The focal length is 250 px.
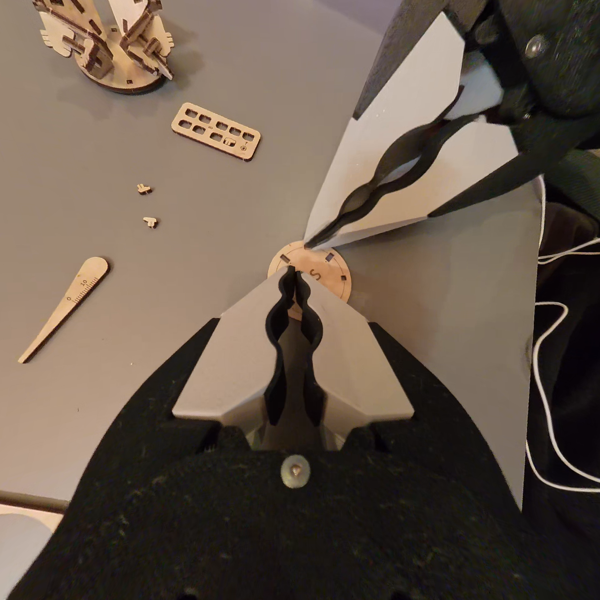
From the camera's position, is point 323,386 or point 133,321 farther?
point 133,321

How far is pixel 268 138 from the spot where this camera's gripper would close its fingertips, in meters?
0.104

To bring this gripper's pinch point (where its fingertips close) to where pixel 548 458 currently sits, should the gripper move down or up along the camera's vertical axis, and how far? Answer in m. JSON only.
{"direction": "down", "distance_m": 0.114}

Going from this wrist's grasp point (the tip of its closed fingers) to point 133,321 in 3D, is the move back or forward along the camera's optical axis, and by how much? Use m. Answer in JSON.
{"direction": "back", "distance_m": 0.019}

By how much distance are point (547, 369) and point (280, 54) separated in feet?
1.002

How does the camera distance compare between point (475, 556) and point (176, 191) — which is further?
point (176, 191)

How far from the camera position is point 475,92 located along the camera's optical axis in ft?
0.366

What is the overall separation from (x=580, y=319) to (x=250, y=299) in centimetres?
23.6

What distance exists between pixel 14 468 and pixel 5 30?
25.6 cm

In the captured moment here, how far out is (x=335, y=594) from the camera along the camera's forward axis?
1.45 inches

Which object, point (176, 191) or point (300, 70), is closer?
point (176, 191)

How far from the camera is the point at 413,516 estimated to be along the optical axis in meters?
0.044

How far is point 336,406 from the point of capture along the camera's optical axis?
0.068 metres

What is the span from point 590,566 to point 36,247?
0.348 meters

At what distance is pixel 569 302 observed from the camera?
19.1cm

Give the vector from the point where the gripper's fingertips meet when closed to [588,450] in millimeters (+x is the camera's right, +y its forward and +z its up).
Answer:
(176, 1, -106)

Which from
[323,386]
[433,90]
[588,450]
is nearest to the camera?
[323,386]

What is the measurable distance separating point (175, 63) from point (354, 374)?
0.779ft

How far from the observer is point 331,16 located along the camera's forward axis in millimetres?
217

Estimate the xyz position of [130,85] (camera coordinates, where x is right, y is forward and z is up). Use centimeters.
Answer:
(-10.8, 16.0, 13.6)

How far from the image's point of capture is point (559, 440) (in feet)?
0.526

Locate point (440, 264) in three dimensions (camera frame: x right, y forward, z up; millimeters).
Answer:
(100, 180, 26)

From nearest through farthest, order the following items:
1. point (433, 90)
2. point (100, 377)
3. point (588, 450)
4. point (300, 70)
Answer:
1. point (433, 90)
2. point (100, 377)
3. point (588, 450)
4. point (300, 70)

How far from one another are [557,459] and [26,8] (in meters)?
0.446

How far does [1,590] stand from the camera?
0.333ft

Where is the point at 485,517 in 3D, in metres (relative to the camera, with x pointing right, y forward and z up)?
(0.033, 0.045, -0.039)

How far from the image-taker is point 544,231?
0.796 ft
